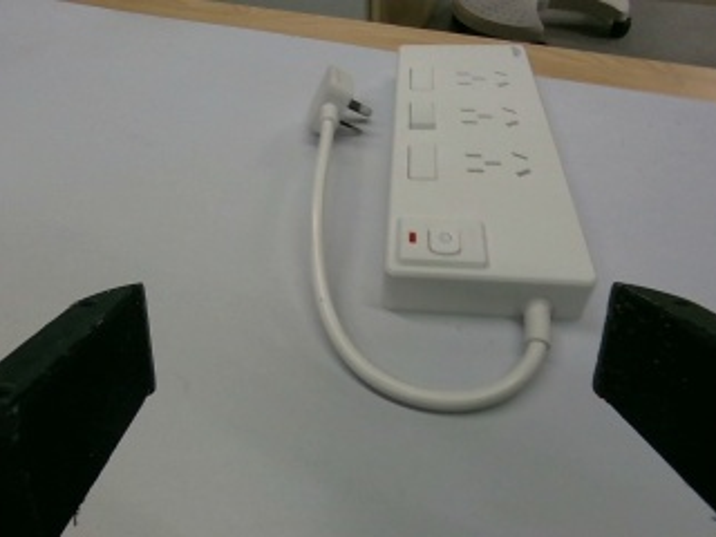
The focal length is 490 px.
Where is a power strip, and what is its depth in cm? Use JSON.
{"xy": [488, 251], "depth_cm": 20.8}
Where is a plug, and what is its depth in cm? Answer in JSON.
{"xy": [336, 86], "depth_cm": 28.6}
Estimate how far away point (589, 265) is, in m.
0.200
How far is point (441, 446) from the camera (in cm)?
17.8
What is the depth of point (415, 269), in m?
0.205
